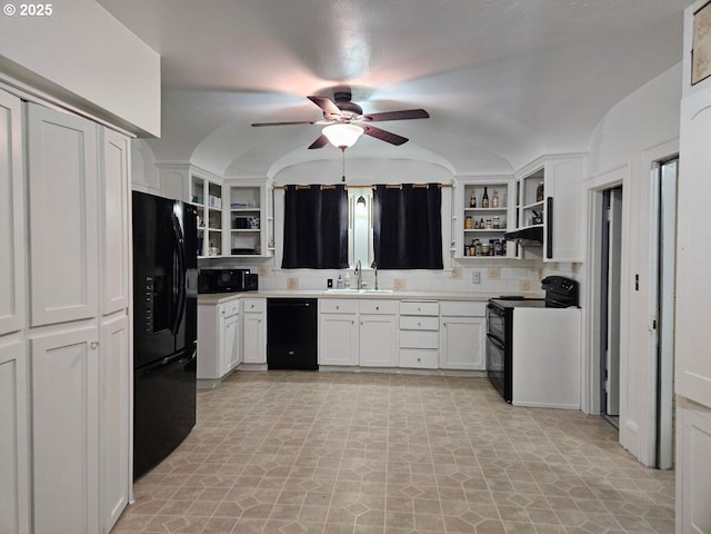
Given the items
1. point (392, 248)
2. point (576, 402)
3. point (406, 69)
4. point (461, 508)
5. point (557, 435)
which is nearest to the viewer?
point (461, 508)

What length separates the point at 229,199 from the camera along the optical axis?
5070 millimetres

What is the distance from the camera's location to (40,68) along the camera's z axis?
150 cm

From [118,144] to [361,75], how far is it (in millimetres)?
1508

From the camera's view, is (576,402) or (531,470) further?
(576,402)

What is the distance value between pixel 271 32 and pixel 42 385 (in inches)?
75.3

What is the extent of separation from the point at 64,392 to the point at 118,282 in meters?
0.55

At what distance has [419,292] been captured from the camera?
514 cm

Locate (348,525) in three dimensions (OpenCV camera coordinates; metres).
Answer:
(-0.04, 1.29, 2.04)

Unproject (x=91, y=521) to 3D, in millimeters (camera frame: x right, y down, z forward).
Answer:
(-1179, 1134, 1827)

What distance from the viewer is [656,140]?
2.50 metres

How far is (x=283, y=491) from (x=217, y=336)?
6.84 ft

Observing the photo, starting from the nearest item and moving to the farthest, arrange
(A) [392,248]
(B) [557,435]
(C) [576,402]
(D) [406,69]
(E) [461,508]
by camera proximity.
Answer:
(E) [461,508] → (D) [406,69] → (B) [557,435] → (C) [576,402] → (A) [392,248]

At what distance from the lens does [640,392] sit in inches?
107

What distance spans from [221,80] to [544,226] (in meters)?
2.90

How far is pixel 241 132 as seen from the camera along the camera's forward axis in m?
3.90

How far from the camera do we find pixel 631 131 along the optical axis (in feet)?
9.18

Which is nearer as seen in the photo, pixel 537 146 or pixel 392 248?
pixel 537 146

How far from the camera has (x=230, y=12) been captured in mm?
1935

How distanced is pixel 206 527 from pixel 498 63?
2.99 meters

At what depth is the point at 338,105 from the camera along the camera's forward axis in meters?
2.84

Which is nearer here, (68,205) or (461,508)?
(68,205)

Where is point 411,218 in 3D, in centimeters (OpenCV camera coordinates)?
(70, -61, 513)
